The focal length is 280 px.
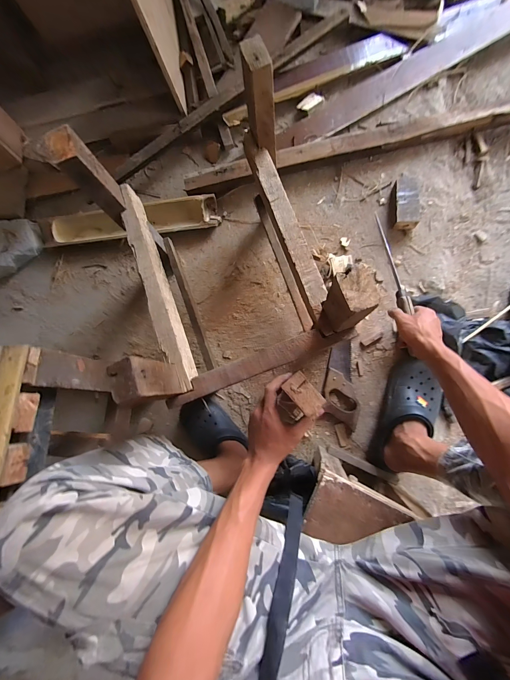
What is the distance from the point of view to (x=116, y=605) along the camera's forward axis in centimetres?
30.8

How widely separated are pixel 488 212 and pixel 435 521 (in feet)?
2.701

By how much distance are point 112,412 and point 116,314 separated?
32.3 cm

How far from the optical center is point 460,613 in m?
0.318

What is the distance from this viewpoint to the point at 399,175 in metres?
0.751

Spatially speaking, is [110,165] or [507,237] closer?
[507,237]

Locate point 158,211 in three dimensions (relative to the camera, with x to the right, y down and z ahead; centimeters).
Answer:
(-29.6, -39.4, 84.8)

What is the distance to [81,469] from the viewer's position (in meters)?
0.391

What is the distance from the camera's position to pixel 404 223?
0.734 metres

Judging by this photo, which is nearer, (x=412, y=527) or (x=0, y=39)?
(x=412, y=527)

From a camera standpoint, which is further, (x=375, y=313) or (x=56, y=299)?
(x=56, y=299)

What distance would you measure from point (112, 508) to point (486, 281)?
0.965 meters

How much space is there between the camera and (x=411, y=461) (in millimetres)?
576

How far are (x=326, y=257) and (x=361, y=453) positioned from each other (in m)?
0.528

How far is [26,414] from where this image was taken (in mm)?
434

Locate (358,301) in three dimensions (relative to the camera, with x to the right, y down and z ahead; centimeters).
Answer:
(12.7, -4.9, 34.2)

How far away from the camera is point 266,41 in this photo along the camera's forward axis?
857 mm

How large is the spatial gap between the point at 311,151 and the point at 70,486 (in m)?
0.923

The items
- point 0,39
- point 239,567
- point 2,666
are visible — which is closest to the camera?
point 239,567

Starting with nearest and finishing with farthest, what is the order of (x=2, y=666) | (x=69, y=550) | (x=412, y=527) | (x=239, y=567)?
1. (x=69, y=550)
2. (x=239, y=567)
3. (x=412, y=527)
4. (x=2, y=666)

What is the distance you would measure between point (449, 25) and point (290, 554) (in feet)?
4.583

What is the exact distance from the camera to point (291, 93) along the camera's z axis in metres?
0.822

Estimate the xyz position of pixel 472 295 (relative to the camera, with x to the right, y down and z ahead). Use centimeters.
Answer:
(59.2, -12.2, 75.4)
